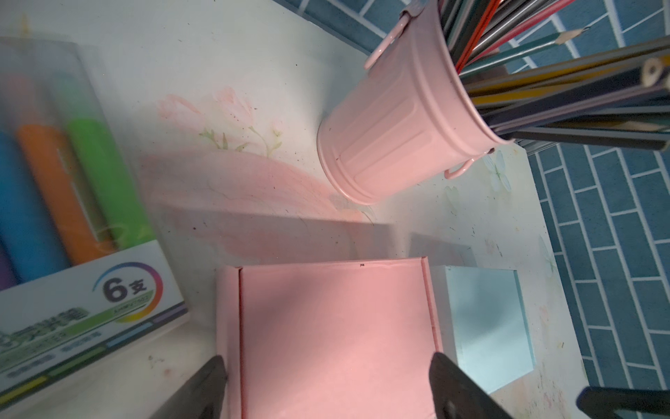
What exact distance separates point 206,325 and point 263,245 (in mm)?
56

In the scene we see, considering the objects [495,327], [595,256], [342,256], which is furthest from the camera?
[595,256]

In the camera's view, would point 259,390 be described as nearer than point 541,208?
Yes

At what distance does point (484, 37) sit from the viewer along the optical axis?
154 mm

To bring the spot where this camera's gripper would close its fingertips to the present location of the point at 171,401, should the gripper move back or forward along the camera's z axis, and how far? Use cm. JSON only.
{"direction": "back", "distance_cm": 2.4}

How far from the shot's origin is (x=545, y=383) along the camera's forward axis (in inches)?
14.73

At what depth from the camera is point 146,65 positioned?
15.1 cm

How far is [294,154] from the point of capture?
19.8cm

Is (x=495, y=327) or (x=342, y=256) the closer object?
(x=342, y=256)

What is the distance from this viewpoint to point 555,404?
1.243 ft

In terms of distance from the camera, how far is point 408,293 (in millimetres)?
172

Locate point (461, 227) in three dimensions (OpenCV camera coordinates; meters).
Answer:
(0.189, -0.001, 0.327)

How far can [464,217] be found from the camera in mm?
337

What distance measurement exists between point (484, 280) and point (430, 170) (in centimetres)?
14.5

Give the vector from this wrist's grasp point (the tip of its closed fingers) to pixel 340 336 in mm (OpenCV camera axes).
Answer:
(9, 7, 40)

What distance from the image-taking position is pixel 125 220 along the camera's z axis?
0.383 feet

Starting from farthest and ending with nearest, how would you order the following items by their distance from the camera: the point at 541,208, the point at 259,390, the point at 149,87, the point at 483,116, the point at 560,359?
the point at 541,208 → the point at 560,359 → the point at 149,87 → the point at 483,116 → the point at 259,390

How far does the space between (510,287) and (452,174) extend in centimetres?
18.2

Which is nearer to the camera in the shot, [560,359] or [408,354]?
[408,354]

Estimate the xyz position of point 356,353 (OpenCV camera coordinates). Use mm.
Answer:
(18, 68, 138)

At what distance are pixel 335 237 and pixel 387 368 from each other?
3.84 inches

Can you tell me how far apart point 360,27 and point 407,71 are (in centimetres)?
21.8

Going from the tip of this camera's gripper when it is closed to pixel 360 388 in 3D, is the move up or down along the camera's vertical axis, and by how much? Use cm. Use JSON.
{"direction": "down", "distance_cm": 3.4}

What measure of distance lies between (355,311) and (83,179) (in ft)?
0.506

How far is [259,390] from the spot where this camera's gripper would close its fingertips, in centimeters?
3.6

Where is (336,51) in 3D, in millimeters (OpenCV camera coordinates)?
(11, -180, 255)

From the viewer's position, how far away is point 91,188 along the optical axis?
11.3 cm
